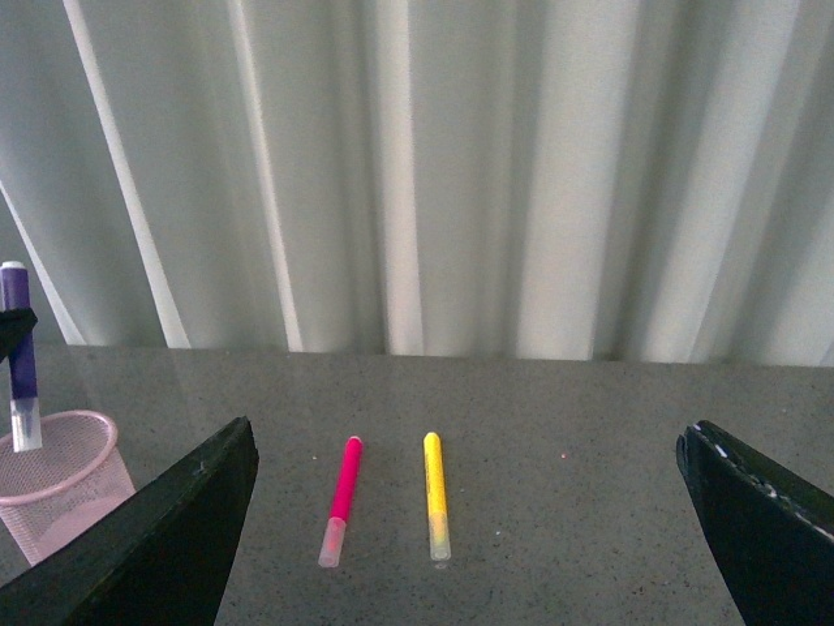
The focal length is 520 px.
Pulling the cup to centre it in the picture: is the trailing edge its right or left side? left
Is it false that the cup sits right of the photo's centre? yes
